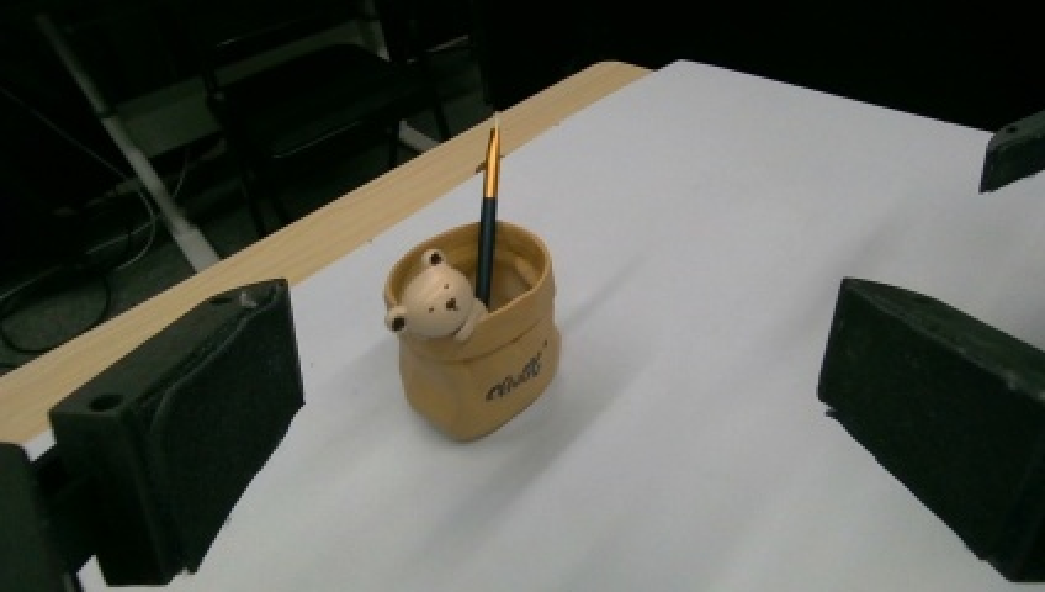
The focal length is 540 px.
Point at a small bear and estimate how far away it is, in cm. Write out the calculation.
Position in the image: (432, 299)
Edges: (404, 283), (474, 325)
Span in the image = sqrt((474 - 404)^2 + (325 - 283)^2) = 82 px
Physical span: about 3.2 cm
Distance from the camera = focal length * physical span / span in the image = 540 * 3.2 / 82 = 21.1 cm
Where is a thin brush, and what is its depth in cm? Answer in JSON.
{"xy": [489, 210], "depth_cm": 25.6}
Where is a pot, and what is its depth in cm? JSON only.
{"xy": [476, 358], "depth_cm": 23.0}
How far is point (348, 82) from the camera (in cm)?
115.0
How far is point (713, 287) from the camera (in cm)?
32.7
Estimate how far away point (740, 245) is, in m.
0.352
